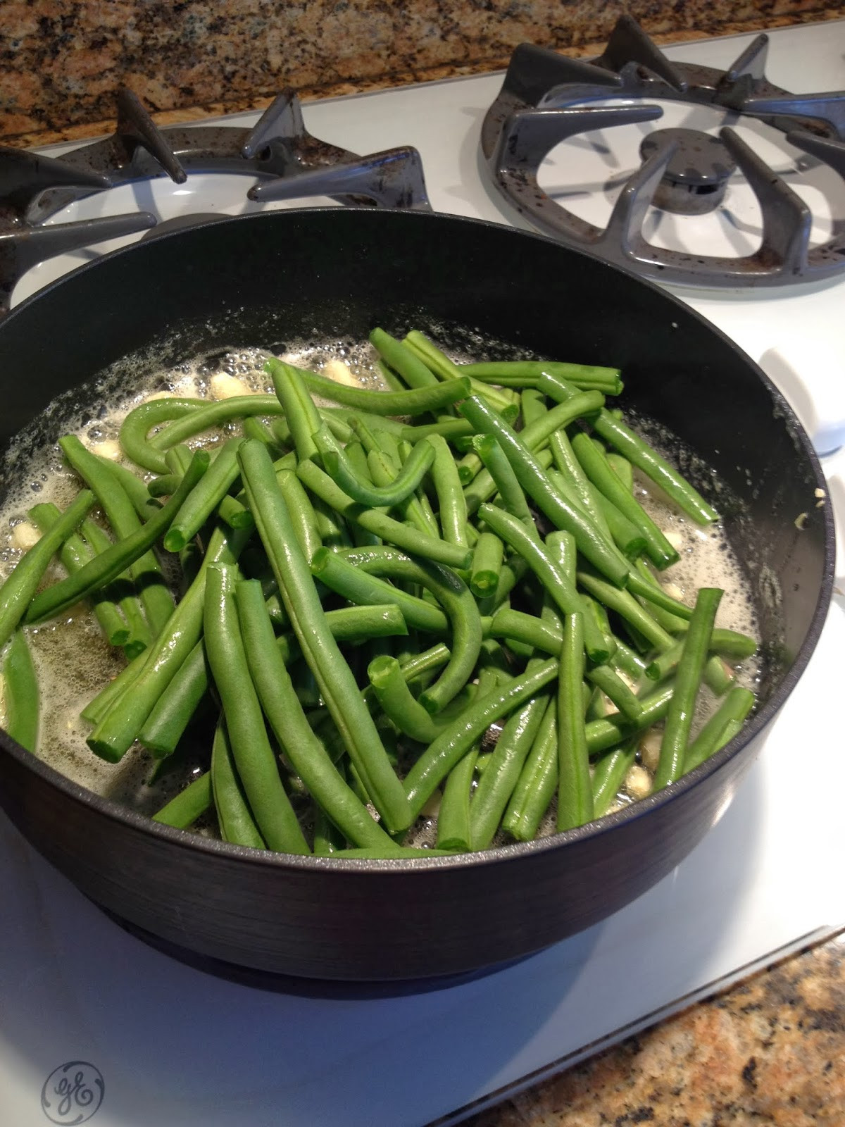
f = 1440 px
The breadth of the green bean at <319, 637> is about 0.4 inches.
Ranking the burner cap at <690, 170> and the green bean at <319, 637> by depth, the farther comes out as the burner cap.
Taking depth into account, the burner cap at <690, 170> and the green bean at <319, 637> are 13.6 inches apart.
